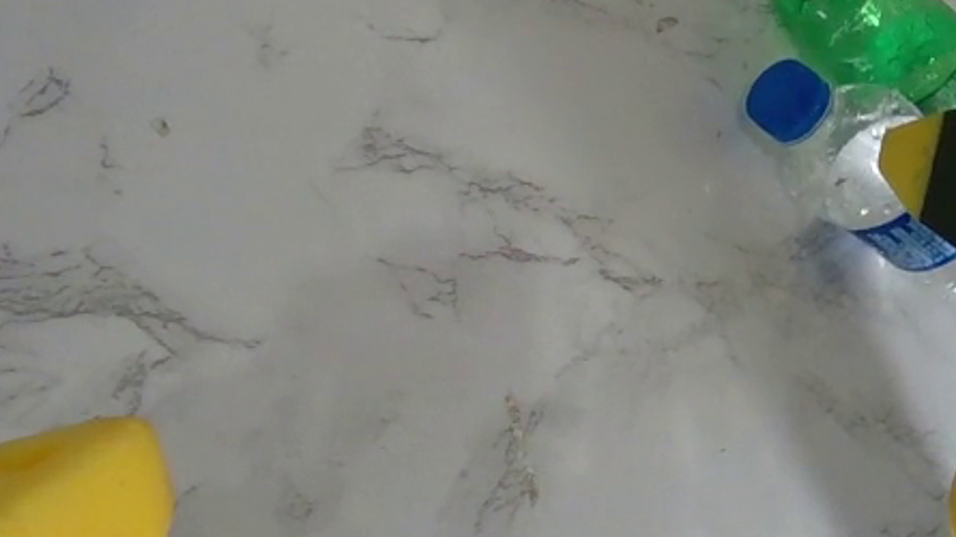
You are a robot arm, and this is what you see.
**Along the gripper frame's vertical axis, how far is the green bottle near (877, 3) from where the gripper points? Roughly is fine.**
1 inch down

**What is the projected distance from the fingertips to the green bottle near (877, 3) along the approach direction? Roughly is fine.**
11 inches

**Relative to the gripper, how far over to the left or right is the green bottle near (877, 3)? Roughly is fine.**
5 inches to the right

